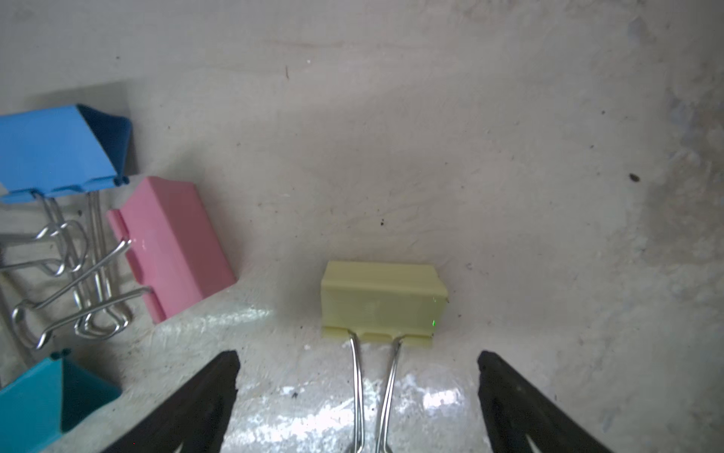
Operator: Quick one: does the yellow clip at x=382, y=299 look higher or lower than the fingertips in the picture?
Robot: higher
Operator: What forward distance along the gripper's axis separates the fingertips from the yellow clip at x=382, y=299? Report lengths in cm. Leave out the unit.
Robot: 1.7
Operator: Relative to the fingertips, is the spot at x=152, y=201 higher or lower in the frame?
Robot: higher
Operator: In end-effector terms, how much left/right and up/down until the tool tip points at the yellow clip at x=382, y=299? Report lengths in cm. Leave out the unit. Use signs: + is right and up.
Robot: 0.9, 1.7
